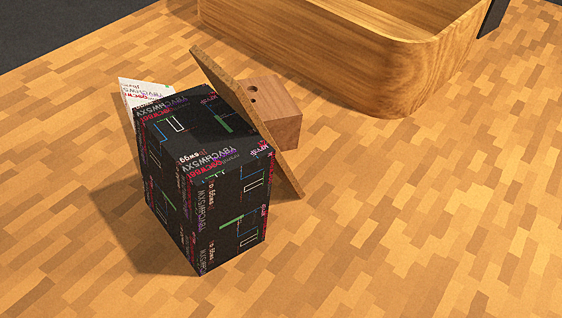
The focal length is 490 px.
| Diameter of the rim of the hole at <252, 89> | 0.4 inches |
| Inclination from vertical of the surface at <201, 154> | 90° |
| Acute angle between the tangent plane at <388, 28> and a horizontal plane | 0° |
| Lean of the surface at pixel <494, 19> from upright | 0° |
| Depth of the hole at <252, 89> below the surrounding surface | 0.2 inches |
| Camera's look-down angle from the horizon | 44° |
